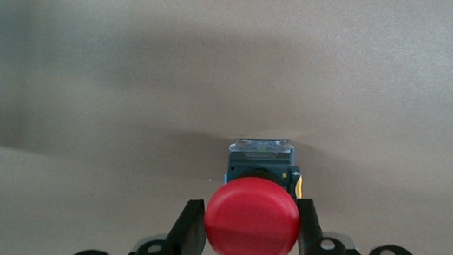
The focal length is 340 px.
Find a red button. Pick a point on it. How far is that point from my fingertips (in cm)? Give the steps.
Where the fingertips would meet: at (250, 218), depth ≈ 16.4 cm
Red button: at (252, 217), depth ≈ 13.1 cm
Forward = object depth - fingertip depth = 13.1 - 16.4 = -3.3 cm
Right of the fingertips ≈ 0.3 cm
Down from the fingertips ≈ -1.3 cm
Total distance = √(forward² + right² + down²) = √((-3.3)² + 0.3² + (-1.3)²) = 3.6 cm
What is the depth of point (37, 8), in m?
0.197
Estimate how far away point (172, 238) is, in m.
0.125
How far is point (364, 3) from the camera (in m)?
0.191
